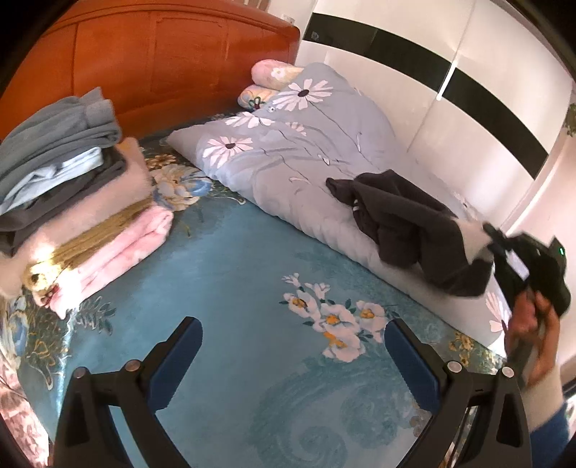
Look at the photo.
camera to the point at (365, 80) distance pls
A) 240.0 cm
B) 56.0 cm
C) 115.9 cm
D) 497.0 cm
C
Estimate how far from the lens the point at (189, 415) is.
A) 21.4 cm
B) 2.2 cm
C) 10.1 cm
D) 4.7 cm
A
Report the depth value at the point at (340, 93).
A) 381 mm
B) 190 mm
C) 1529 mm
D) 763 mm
D
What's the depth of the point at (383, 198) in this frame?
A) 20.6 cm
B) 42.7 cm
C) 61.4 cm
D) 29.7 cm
B
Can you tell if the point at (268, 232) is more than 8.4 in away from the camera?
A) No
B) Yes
B
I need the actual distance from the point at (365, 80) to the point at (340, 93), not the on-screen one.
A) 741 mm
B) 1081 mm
A
